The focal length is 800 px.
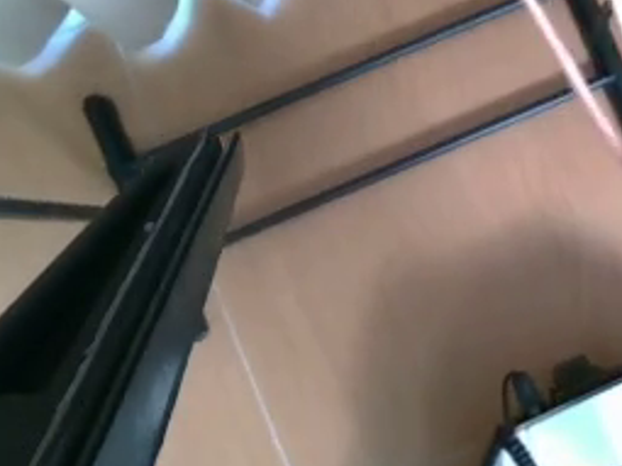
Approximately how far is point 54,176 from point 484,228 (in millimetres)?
669

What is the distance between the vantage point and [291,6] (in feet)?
4.190

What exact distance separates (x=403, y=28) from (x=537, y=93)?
0.775ft

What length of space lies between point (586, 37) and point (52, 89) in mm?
839

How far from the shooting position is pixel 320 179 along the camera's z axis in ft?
4.148

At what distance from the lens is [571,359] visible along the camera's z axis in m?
1.184

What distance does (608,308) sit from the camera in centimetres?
118.1

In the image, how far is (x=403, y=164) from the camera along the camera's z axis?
123.0 centimetres

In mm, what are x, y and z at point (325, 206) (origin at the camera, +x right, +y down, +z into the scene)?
(26, -44, 1262)

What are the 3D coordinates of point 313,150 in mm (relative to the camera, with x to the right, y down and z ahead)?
(7, -132, 1267)

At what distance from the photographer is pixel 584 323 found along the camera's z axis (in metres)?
1.187

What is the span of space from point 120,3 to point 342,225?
44.4 cm

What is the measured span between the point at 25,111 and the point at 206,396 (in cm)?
52.5

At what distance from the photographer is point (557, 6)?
1.199 m

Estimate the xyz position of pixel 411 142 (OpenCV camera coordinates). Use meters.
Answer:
(0.157, -0.143, 1.241)

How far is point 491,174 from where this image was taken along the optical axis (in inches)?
47.97

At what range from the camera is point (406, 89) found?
1.244 metres

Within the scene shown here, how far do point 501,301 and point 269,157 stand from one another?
0.423 meters
